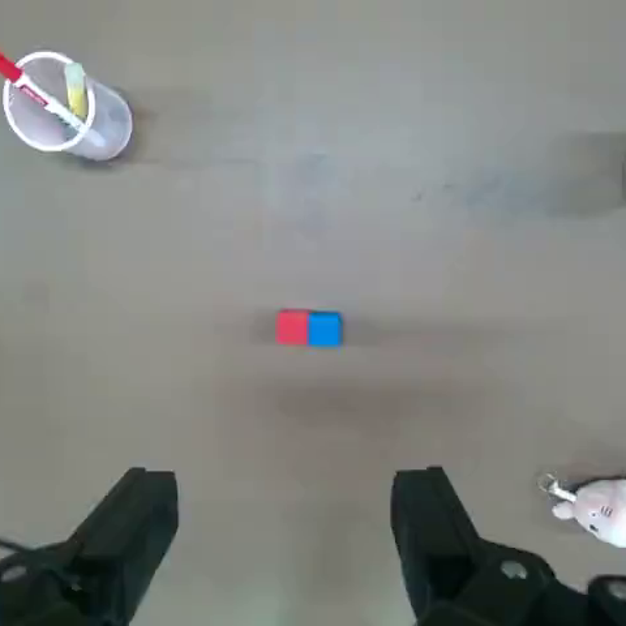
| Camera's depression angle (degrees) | 80 |
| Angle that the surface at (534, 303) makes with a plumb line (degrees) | 90 |
